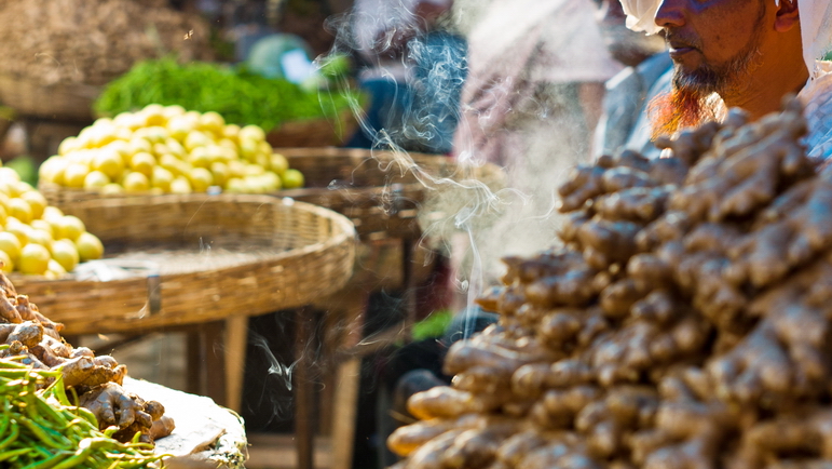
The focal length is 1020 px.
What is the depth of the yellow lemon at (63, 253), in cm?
273.4
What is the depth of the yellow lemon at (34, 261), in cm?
252.5
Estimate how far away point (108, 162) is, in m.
3.590
